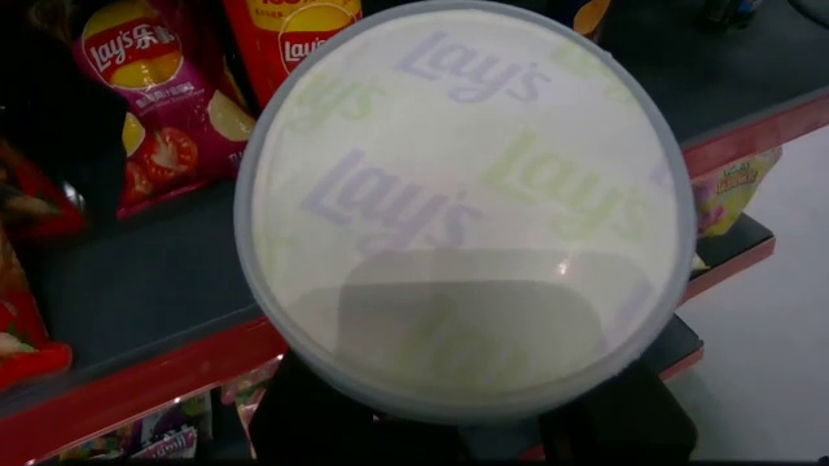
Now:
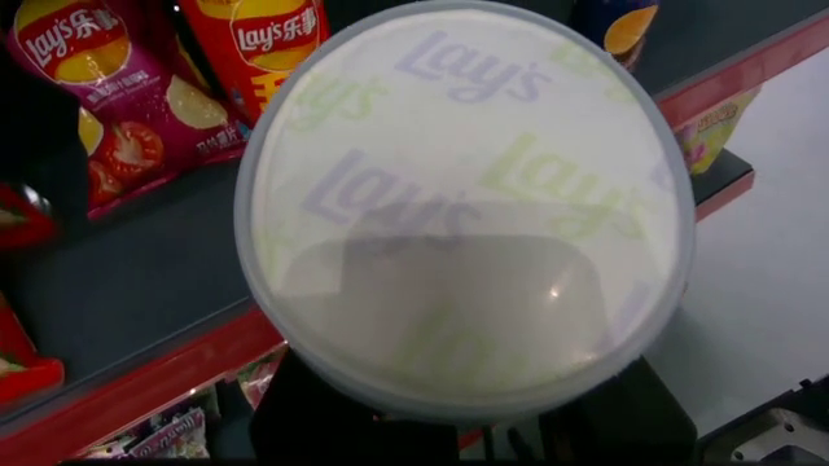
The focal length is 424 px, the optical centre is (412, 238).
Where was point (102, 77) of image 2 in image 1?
[153, 84]
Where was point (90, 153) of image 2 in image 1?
[129, 154]
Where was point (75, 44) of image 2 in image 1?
[133, 54]
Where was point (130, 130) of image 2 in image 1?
[169, 135]
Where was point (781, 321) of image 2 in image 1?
[806, 400]
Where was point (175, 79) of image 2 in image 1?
[217, 93]
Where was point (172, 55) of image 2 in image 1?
[218, 73]
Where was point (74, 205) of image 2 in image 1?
[106, 203]
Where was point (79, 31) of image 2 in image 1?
[139, 43]
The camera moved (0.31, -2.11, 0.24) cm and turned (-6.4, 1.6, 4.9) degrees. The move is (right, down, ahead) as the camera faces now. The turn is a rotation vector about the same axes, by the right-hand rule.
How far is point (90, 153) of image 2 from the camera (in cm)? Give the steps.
Match in image 1: (129, 154)
Lens distortion: small
With the camera's turn undone = (129, 154) rotated by (6.4, -1.6, -4.9) degrees = (95, 128)
Shift in y = 128 − 153 = -25 px
Pixels from centre = 128 − 238 = -110 px
Depth = (focal length × move down − pixels from centre × move ahead) ÷ shift = (424 × (-2.11) − (-110) × 0.24) ÷ (-25) = (-894.64 − (-26.4)) ÷ (-25) = -868.24 ÷ (-25) = 34.7 cm
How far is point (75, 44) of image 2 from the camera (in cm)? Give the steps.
Match in image 1: (133, 54)
Lens distortion: small
With the camera's turn undone = (133, 54) rotated by (6.4, -1.6, -4.9) degrees = (82, 18)
Shift in y = 18 − 44 = -26 px
Pixels from centre = 18 − 238 = -220 px
Depth = (focal length × move down − pixels from centre × move ahead) ÷ shift = (424 × (-2.11) − (-220) × 0.24) ÷ (-26) = (-894.64 − (-52.8)) ÷ (-26) = -841.84 ÷ (-26) = 32.4 cm
